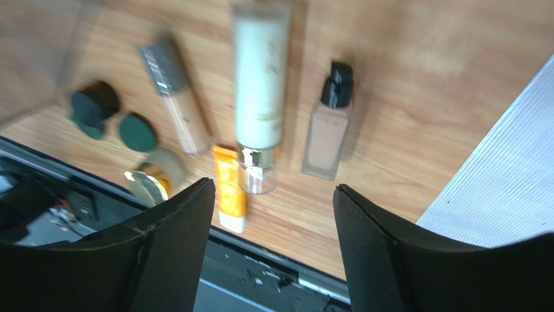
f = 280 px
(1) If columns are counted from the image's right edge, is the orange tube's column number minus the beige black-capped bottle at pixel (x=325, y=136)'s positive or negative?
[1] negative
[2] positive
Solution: 2
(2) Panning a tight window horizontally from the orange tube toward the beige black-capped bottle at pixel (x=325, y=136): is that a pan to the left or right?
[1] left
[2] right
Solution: 2
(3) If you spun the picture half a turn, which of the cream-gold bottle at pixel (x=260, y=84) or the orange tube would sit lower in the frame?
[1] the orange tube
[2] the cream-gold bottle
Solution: 2
